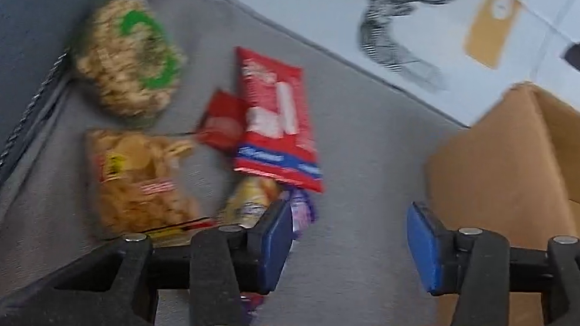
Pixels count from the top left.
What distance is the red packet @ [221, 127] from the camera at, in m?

Approximately 0.312 m

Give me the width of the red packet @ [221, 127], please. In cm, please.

Approximately 3.3 cm

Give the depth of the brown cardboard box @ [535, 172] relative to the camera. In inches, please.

Approximately 11.7 in

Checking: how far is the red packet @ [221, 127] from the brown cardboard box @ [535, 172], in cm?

Approximately 23.2 cm

